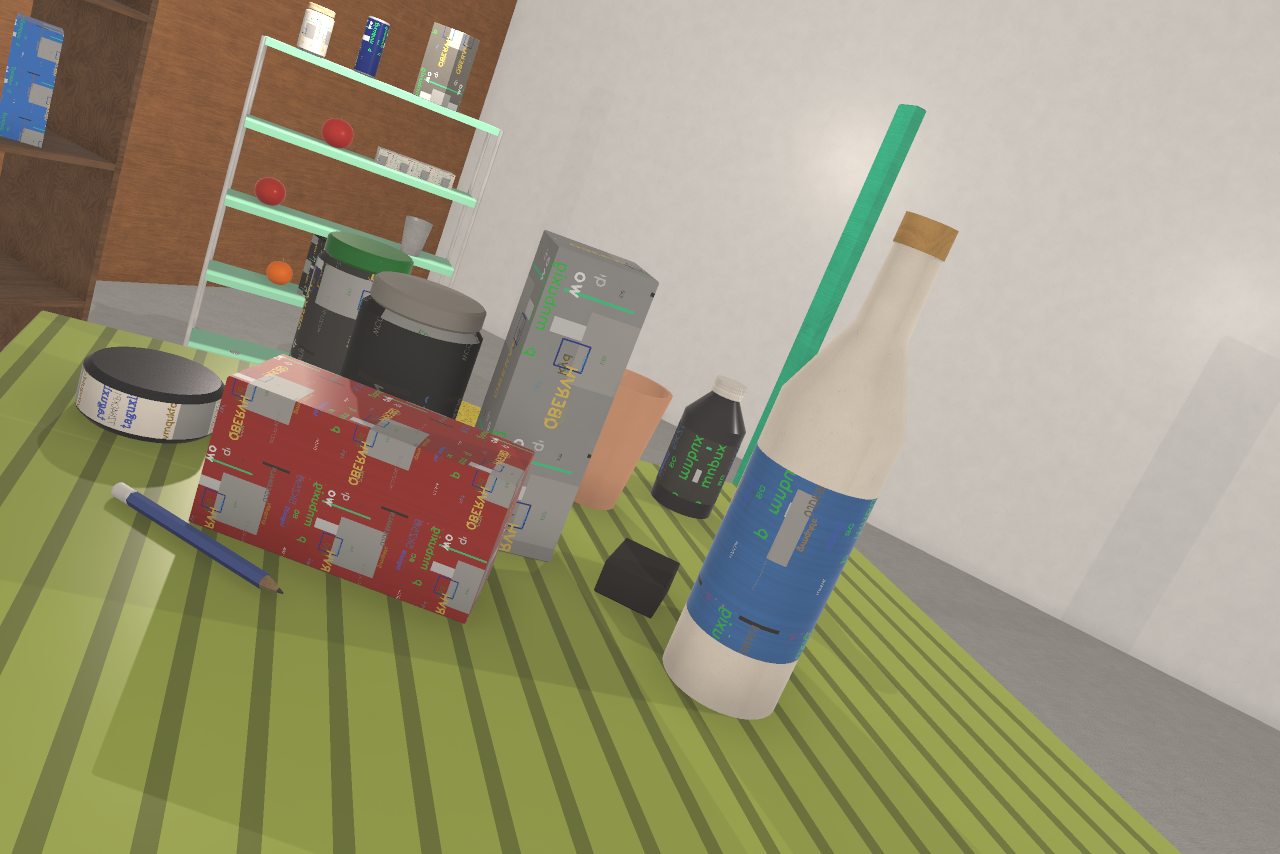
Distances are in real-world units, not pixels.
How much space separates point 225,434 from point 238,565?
72 millimetres

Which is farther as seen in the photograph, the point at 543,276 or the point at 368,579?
the point at 543,276

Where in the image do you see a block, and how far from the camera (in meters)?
(637, 577), 0.604 meters

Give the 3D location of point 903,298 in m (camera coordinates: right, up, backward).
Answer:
(0.142, 0.069, -0.486)

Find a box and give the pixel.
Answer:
[359,484]

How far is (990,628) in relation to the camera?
10.478 feet

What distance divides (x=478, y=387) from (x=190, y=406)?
3025mm

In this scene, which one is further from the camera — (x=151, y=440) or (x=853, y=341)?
(x=151, y=440)

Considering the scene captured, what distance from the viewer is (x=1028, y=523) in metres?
3.625

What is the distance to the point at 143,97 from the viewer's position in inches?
114.95

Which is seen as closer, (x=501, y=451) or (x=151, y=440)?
(x=501, y=451)

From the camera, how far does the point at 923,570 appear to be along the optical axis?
3541 millimetres

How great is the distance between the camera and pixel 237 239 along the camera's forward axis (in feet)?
11.475

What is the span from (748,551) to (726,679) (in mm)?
78

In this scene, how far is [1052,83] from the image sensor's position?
3439 millimetres

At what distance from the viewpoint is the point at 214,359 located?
748mm

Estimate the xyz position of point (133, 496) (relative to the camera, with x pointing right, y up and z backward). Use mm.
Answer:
(-277, -38, -494)

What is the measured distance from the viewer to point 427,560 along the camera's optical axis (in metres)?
0.505

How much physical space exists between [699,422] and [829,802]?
0.385 m
